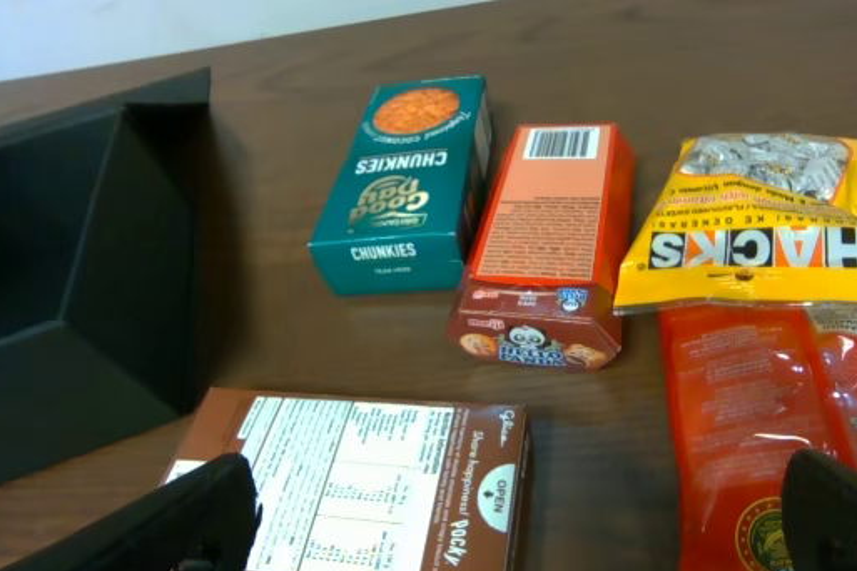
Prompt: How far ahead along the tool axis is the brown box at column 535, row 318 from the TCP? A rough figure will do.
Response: approximately 136 millimetres

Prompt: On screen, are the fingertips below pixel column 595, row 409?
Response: yes

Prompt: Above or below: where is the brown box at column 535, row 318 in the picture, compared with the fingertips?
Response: above

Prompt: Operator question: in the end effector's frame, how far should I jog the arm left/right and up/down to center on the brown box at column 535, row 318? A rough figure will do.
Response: 10 millimetres right, 33 millimetres down

